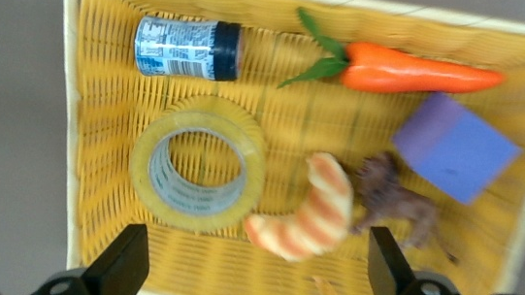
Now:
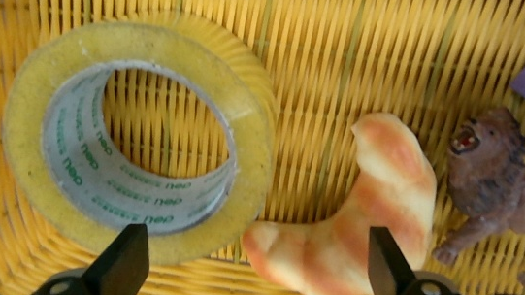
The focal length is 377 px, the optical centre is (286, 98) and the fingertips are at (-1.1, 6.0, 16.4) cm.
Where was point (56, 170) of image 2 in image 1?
[153, 180]
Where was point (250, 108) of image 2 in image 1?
[253, 149]
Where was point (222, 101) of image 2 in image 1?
[240, 147]
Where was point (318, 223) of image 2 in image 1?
[288, 214]
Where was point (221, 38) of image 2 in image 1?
[237, 111]
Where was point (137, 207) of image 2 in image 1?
[189, 201]
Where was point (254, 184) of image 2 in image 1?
[255, 189]
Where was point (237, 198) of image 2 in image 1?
[246, 196]
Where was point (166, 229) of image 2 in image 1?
[206, 213]
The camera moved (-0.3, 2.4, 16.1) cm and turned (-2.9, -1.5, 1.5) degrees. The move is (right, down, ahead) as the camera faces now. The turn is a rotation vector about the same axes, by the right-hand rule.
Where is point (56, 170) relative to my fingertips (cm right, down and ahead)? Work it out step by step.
Same point in image 1: (153, 180)
Lens distortion: small
Without the rotation = (153, 180) rotated by (2.9, 1.5, -1.5) degrees = (167, 163)
Parallax in x = 167 - 56 = 111 px
Pixels from centre = 167 - 286 = -119 px
Depth = (focal length × move right - pixels from centre × move ahead) / parallax = (377 × (-0.3) - (-119) × 16.1) / 111 = (-113.1 - (-1915.9)) / 111 = 1802.8 / 111 = 16.2 cm
Right of the camera ≈ -10.0 cm
Down from the camera ≈ 3.1 cm
Offset = (right, down, depth) - fingertips = (-10.0, 3.1, 16.2) - (-1.1, 6.0, 16.4) = (-8.9, -2.9, -0.2) cm
Between the fingers? no
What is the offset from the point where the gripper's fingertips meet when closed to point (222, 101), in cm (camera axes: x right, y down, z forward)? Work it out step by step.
Same point in image 1: (240, 147)
Lens distortion: small
Without the rotation = (240, 147) rotated by (2.9, 1.5, -1.5) degrees = (251, 129)
Parallax in x = 251 - 222 = 29 px
Pixels from centre = 251 - 286 = -35 px
Depth = (focal length × move right - pixels from centre × move ahead) / parallax = (377 × (-0.3) - (-35) × 16.1) / 29 = (-113.1 - (-563.5)) / 29 = 450.4 / 29 = 15.5 cm
Right of the camera = (x - centre x) × depth / focal length = (222 - 286) × 15.5 / 377 = -2.6 cm
Down from the camera = (y - centre y) × depth / focal length = (101 - 98) × 15.5 / 377 = 0.1 cm
Offset = (right, down, depth) - fingertips = (-2.6, 0.1, 15.5) - (-1.1, 6.0, 16.4) = (-1.5, -5.9, -0.9) cm
Between the fingers? no
